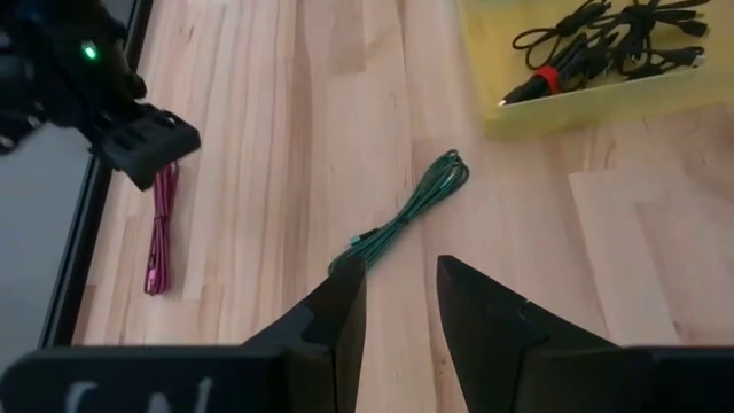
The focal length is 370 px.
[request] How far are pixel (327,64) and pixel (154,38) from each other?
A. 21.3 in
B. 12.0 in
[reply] B. 12.0 in
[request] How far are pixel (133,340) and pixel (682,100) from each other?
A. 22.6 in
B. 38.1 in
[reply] A. 22.6 in
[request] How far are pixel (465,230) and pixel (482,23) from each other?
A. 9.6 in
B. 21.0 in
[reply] A. 9.6 in
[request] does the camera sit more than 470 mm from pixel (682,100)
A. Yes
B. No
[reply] B. No
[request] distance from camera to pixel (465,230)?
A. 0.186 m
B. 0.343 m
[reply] B. 0.343 m
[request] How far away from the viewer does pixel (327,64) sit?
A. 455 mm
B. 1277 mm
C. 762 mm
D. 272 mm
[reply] A. 455 mm
